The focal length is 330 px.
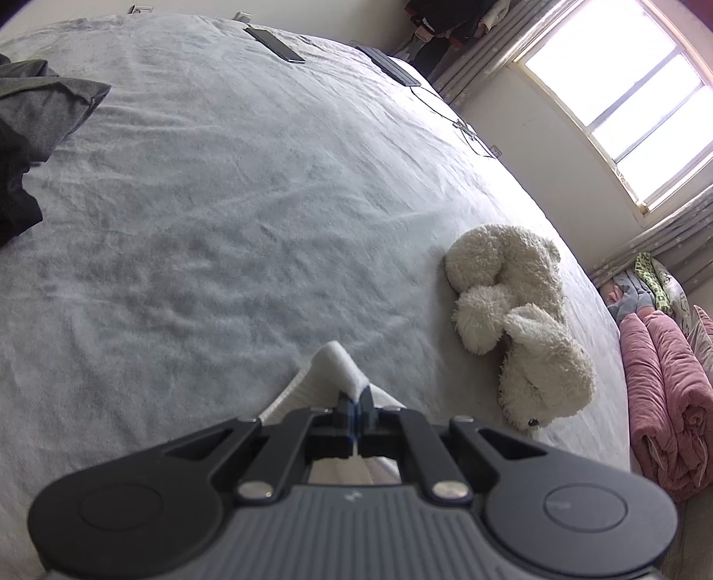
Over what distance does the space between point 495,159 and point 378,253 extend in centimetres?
106.0

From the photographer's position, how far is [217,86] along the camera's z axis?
350mm

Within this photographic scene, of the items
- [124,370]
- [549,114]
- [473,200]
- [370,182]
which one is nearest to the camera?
[124,370]

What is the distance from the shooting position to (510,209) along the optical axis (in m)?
0.81

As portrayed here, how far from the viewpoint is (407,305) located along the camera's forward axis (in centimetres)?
33.2

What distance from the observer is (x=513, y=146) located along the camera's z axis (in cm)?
186.4

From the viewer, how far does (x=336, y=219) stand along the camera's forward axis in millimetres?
335

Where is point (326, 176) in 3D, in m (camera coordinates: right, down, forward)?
(-0.030, -0.165, 0.375)

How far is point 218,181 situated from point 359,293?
170 millimetres

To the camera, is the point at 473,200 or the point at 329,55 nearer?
the point at 473,200

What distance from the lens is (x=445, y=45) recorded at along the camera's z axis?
5.299ft

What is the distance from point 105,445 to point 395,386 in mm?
219

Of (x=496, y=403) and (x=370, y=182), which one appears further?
(x=370, y=182)

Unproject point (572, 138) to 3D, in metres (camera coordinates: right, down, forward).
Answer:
(1.458, -1.157, 1.615)

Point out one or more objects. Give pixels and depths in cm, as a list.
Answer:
- grey bed (223, 201): 26.7 cm
- white plush toy (517, 321): 32.0 cm

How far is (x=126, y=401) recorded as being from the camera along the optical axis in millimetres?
153

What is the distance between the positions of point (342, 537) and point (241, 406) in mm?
160

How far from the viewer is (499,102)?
1.76 meters
